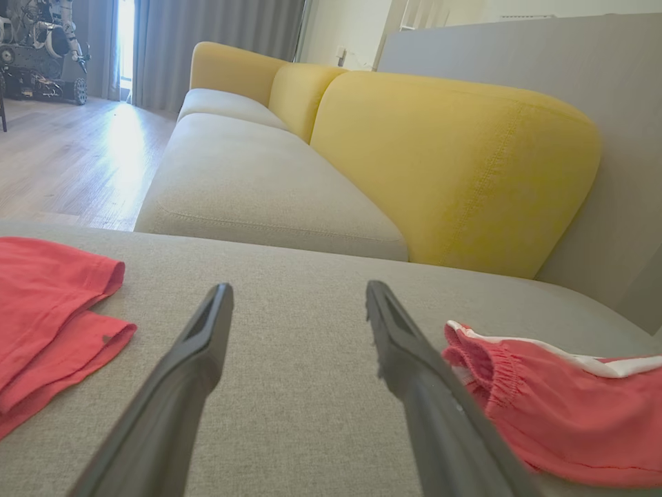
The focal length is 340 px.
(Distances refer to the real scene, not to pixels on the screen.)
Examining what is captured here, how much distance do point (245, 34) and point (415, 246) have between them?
3293mm

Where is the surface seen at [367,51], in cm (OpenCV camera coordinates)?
(19.5, -107.9, 190.1)

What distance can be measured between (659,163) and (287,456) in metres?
0.866

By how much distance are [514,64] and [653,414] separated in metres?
1.028

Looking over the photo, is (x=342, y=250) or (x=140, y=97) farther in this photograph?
(x=140, y=97)

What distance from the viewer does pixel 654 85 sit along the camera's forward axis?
2.316ft

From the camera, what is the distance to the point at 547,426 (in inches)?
9.86

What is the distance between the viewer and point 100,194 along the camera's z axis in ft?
4.167

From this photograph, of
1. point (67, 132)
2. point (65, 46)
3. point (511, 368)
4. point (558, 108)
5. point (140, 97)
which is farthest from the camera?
point (140, 97)

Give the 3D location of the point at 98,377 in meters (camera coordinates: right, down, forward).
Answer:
(-0.155, 0.086, 0.205)

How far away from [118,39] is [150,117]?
2.803ft

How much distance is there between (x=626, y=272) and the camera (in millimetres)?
713

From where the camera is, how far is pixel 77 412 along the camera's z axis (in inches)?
7.16

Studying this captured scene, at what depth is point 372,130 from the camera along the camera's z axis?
1.082m

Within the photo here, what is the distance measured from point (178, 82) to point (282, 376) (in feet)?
12.046

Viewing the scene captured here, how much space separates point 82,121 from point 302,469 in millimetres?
2755

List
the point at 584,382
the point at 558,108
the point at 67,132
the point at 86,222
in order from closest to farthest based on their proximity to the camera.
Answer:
1. the point at 584,382
2. the point at 558,108
3. the point at 86,222
4. the point at 67,132

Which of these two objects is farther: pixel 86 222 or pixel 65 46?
pixel 65 46

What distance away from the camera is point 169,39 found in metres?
2.993

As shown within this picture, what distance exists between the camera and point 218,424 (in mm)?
204

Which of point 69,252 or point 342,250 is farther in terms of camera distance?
point 342,250

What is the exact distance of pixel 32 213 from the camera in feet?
3.285

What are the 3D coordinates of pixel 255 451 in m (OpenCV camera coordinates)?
(-0.046, 0.126, 0.198)
